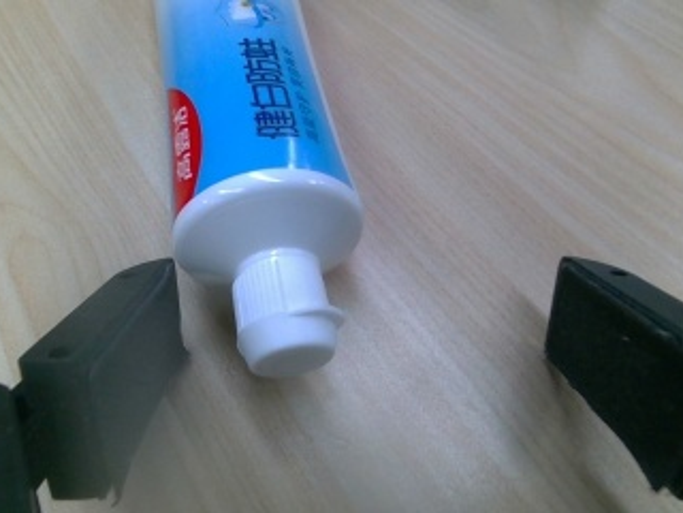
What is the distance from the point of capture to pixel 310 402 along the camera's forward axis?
3.94 inches

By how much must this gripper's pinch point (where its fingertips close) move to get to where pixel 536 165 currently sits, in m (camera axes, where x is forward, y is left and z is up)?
(0.017, -0.050, 0.031)

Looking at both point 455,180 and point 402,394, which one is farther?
point 455,180

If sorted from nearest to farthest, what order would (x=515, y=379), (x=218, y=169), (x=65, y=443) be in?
(x=65, y=443)
(x=218, y=169)
(x=515, y=379)

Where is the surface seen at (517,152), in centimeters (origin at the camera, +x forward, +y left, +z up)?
(13.2, -4.9, 2.9)

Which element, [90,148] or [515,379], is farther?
[90,148]

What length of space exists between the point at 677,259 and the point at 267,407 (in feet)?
0.343

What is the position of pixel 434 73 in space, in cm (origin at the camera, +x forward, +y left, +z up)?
(14.6, -2.9, 5.7)

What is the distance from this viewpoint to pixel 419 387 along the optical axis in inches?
4.00

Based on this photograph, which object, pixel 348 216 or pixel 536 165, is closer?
pixel 348 216

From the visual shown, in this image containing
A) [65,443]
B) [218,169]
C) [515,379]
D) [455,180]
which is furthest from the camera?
[455,180]

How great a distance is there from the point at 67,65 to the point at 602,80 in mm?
169

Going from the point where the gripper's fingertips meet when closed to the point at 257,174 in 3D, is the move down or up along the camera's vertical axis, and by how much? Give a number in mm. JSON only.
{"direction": "up", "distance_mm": 21}

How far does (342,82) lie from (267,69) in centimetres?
5.3

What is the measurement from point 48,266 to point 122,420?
0.063 meters

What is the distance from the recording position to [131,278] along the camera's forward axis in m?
0.079

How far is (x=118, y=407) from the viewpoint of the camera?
65 millimetres

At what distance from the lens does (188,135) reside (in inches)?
3.50

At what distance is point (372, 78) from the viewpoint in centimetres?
14.5

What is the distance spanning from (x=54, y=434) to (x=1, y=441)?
0.037 ft

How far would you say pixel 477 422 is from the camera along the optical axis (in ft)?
0.321

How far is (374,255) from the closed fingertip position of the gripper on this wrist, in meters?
0.008

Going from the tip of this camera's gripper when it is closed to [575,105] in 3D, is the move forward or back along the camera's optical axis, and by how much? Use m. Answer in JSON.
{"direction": "forward", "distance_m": 0.028}

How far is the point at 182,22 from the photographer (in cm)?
10.7

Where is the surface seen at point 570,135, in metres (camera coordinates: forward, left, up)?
(0.136, -0.066, 0.035)

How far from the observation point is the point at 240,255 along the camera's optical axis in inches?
3.27
